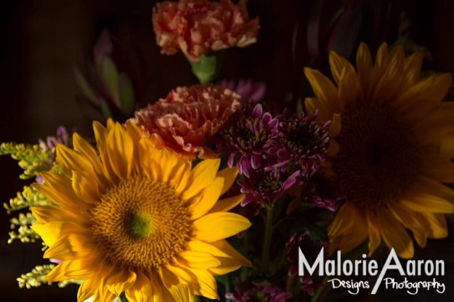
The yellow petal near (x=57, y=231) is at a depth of 47.2 cm.
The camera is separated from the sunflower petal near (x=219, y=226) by 48.5 cm.
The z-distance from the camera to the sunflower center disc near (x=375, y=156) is 54.1 cm.
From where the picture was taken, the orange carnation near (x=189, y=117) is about 47.7 cm away.
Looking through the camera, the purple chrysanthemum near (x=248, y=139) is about 48.0 cm away.
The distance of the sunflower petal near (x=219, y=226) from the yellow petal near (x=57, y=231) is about 9.5 cm.
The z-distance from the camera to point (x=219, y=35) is 52.1 cm.
